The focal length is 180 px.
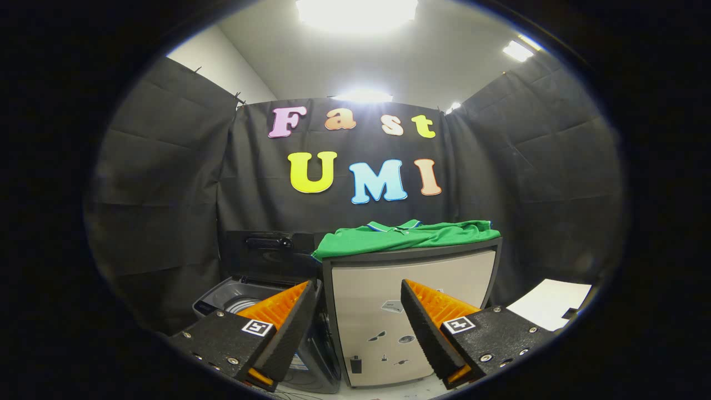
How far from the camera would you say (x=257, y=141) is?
102.8cm

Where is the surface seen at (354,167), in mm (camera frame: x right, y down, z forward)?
(-41, -297, 1155)

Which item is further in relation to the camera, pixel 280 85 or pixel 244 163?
pixel 280 85

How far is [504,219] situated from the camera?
30.40 inches

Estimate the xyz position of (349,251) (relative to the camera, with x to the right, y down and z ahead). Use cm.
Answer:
(-1.9, 8.6, 29.8)

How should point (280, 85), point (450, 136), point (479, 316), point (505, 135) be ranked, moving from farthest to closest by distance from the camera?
point (280, 85), point (450, 136), point (505, 135), point (479, 316)

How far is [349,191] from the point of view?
3.719 ft

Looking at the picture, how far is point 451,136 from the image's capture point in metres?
1.150

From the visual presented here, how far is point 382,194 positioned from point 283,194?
2.027 feet

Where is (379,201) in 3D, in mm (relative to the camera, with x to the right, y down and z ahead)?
(116, -39, 1127)

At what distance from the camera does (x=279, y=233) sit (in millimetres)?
564

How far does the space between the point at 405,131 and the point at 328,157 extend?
612 millimetres

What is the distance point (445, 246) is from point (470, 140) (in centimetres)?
108.2

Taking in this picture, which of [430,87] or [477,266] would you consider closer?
[477,266]

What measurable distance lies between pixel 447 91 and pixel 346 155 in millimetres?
2439

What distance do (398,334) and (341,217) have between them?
0.861m

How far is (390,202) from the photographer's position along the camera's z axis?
1126 mm

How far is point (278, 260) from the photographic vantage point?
55.5 cm

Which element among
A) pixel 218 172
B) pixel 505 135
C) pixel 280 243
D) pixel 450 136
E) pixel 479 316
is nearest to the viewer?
pixel 479 316

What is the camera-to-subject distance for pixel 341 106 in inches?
47.81

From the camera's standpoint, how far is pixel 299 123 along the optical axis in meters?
1.138

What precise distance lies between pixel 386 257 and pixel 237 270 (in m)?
0.585

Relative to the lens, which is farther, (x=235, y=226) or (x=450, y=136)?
(x=450, y=136)
